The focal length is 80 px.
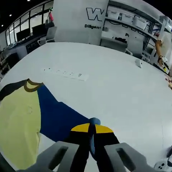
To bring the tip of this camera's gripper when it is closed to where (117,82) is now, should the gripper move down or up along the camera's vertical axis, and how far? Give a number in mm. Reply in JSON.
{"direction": "up", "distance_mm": 81}

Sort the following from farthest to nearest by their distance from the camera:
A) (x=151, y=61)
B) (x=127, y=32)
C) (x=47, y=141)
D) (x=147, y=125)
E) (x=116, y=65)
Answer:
1. (x=127, y=32)
2. (x=151, y=61)
3. (x=116, y=65)
4. (x=147, y=125)
5. (x=47, y=141)

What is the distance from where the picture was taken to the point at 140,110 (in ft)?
0.874

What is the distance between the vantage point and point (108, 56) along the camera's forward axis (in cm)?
59.2

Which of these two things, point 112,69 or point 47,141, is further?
point 112,69

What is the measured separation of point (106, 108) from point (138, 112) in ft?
0.508

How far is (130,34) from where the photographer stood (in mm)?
1638

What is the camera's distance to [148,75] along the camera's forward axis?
47.8 cm

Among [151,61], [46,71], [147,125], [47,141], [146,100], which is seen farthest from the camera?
[151,61]

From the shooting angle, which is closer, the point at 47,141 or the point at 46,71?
the point at 47,141

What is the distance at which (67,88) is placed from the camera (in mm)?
324

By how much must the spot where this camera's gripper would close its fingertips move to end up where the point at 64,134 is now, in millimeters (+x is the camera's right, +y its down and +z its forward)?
(-87, 86, 69)

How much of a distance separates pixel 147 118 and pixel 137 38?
100.88 inches

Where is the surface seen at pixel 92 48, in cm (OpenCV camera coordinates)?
(6.1, -37.6, 69.1)

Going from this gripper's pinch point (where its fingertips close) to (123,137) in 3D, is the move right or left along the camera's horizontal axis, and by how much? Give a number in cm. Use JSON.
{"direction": "right", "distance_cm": 10.7}

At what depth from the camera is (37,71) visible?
15.65 inches

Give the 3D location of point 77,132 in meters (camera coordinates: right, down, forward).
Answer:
(-0.011, 0.053, 0.076)

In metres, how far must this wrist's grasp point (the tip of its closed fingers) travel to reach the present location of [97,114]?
0.138

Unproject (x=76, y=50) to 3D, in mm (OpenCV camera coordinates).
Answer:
(-86, -322, 626)

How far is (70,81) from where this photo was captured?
35.6 cm

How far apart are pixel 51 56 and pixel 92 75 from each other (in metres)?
0.381

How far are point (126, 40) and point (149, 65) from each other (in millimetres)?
1233

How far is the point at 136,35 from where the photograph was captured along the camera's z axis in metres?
1.582

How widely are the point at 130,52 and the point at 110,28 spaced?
1.165 metres

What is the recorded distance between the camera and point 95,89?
0.332 meters

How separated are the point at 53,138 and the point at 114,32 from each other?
2.198 metres

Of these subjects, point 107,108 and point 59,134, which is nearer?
point 59,134
